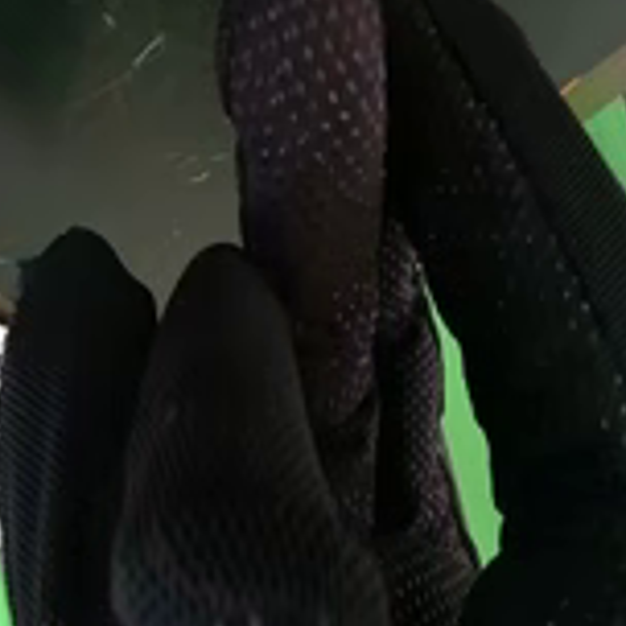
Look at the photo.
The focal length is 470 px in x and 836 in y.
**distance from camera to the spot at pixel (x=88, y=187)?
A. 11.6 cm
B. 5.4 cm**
A

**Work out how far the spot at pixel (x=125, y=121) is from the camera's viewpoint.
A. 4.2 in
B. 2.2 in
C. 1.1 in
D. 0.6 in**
A

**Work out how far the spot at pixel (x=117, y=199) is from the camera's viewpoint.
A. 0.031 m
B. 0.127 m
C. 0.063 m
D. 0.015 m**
B

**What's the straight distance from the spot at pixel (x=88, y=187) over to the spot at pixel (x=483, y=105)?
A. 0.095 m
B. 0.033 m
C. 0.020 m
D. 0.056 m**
A

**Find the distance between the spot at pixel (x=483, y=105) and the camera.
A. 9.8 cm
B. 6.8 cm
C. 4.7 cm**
B

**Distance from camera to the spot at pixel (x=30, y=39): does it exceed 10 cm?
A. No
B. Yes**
A

